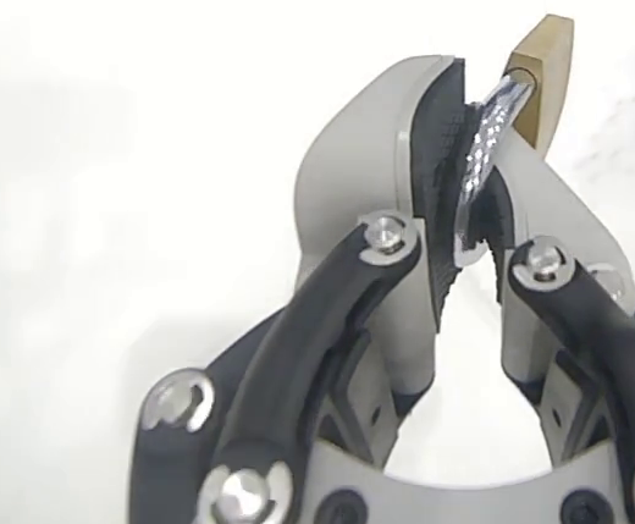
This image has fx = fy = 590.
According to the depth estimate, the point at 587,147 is 30.1 centimeters from the camera.
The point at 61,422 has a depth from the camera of 25.5 centimeters.
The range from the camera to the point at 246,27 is 28.4 centimeters.
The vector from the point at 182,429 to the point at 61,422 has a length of 19.4 centimeters.
